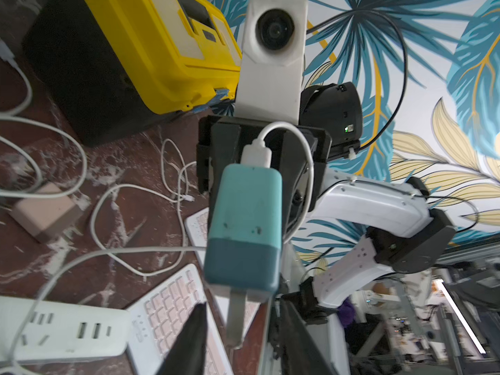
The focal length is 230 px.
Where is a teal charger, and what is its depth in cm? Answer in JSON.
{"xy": [243, 247], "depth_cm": 8.4}
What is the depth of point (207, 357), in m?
0.36
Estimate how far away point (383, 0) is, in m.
0.57
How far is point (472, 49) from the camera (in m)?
0.56
